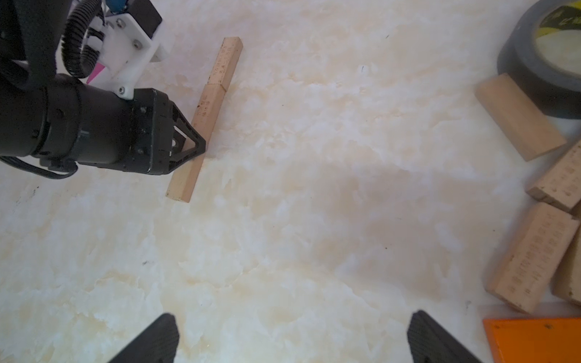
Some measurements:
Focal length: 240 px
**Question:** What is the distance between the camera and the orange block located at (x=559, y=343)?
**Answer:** Seen from the camera, the orange block located at (x=559, y=343) lies at a depth of 15.9 cm.

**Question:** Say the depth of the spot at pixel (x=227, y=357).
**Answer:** The distance from the camera to the spot at pixel (x=227, y=357) is 22.3 cm.

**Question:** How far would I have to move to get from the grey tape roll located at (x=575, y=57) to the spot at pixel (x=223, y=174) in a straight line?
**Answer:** The spot at pixel (x=223, y=174) lies at a distance from the grey tape roll located at (x=575, y=57) of about 36.2 cm.

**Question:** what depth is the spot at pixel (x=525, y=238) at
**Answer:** In camera coordinates, the spot at pixel (x=525, y=238) has a depth of 18.3 cm.

